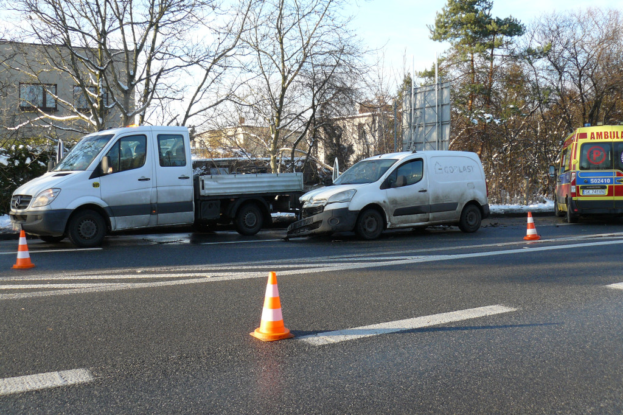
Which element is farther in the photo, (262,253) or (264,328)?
(262,253)

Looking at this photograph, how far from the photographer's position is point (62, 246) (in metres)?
11.0

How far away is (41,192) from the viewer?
10266 mm

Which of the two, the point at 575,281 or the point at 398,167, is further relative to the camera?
the point at 398,167

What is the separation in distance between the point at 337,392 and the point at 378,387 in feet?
0.91

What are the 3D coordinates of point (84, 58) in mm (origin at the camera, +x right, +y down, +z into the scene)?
(-6374, -4184, 16016)

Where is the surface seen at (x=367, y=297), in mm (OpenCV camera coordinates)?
(606, 978, 6203)

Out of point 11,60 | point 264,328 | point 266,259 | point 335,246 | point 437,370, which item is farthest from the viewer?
point 11,60

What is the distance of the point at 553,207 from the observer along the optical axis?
780 inches

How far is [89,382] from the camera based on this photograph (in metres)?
3.73

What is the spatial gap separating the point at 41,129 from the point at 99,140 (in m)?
8.69

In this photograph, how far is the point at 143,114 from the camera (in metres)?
18.2

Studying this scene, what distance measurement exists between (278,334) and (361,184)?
706 centimetres

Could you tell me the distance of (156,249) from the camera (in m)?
10.3

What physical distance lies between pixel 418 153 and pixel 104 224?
6.63 metres

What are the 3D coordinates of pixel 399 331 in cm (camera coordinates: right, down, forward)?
(76, 107, 491)

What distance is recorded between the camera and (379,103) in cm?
2780

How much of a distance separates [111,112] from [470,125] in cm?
1636

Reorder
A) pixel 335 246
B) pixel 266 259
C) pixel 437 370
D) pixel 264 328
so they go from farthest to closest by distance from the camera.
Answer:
pixel 335 246 → pixel 266 259 → pixel 264 328 → pixel 437 370

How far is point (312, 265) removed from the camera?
27.4 feet

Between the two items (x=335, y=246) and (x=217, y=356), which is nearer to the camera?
(x=217, y=356)

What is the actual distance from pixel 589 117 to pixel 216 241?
21284 millimetres

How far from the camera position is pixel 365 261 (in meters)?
8.63
